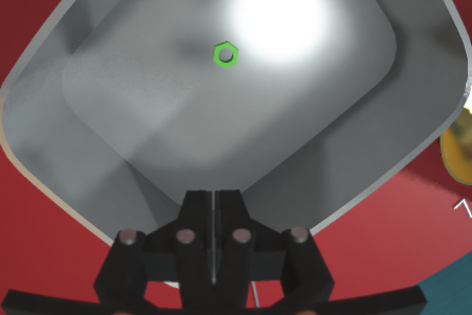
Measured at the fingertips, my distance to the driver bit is 272 millimeters.
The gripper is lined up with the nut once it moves 12 millimeters right and 17 millimeters up.
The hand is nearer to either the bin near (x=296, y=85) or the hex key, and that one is the bin.
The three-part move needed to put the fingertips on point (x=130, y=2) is 56 millimeters left, 58 millimeters up and 140 millimeters forward.
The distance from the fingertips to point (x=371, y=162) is 122 millimeters.
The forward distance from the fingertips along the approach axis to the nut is 133 millimeters.
